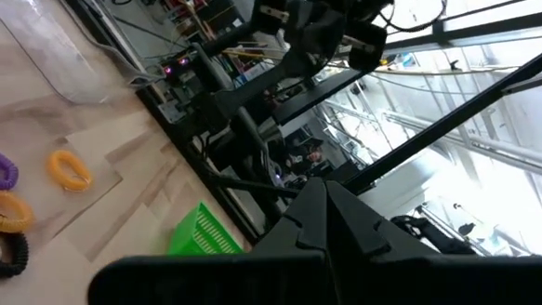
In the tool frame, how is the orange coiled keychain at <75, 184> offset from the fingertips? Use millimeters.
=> 231mm left, 85mm down, 163mm forward.
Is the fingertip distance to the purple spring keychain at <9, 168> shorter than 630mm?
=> Yes.
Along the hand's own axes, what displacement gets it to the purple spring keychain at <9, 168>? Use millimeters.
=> 248mm left, 50mm down, 124mm forward.
